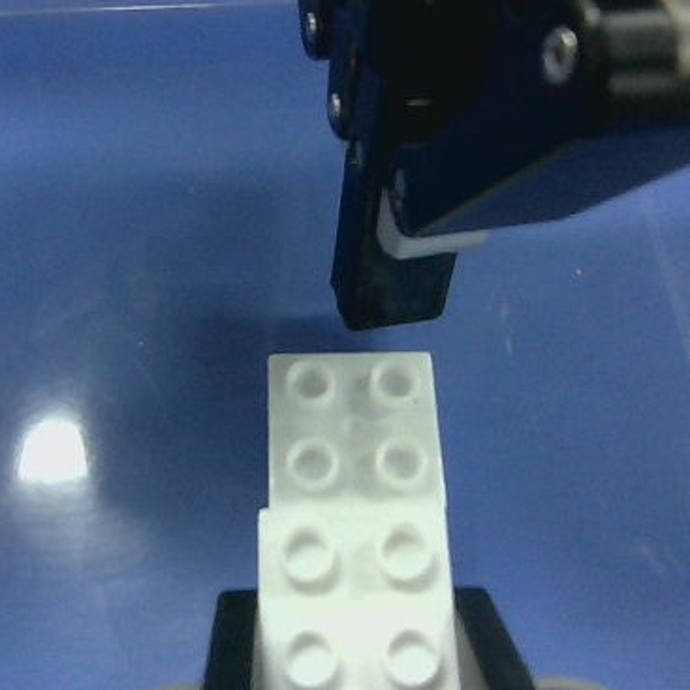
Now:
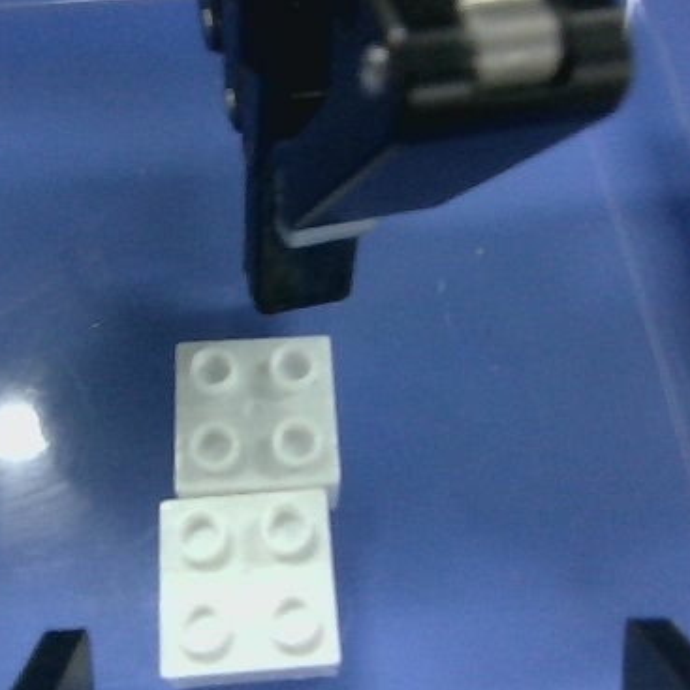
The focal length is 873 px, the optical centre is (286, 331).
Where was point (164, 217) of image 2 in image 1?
[245, 226]
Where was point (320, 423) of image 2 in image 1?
[425, 444]
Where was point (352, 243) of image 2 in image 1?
[452, 258]
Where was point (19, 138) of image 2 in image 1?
[95, 143]
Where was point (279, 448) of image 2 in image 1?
[382, 468]
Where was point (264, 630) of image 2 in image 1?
[377, 666]
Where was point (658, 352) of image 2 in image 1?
out of view
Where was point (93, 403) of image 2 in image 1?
[172, 417]
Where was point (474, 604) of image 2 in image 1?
[584, 644]
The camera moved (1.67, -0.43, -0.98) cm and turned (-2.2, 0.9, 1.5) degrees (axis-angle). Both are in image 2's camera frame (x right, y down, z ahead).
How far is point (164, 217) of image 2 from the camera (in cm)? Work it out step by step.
In image 1: (245, 226)
Lens distortion: small
Corrected for the turn = (245, 226) rotated by (2.2, -0.9, -1.5) degrees = (228, 193)
Disparity in x = 228 - 164 = 64 px
Pixels from centre = 228 - 286 = -58 px
Depth = (focal length * move right - pixels from centre * move ahead) / disparity = (873 * 1.67 - (-58) * (-0.98)) / 64 = (1457.91 - 56.84) / 64 = 1401.07 / 64 = 21.9 cm
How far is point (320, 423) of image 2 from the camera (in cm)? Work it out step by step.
In image 1: (425, 444)
Lens distortion: small
Corrected for the turn = (425, 444) rotated by (2.2, -0.9, -1.5) degrees = (413, 406)
Disparity in x = 413 - 320 = 93 px
Pixels from centre = 413 - 286 = 127 px
Depth = (focal length * move right - pixels from centre * move ahead) / disparity = (873 * 1.67 - 127 * (-0.98)) / 93 = (1457.91 - (-124.46)) / 93 = 1582.37 / 93 = 17.0 cm
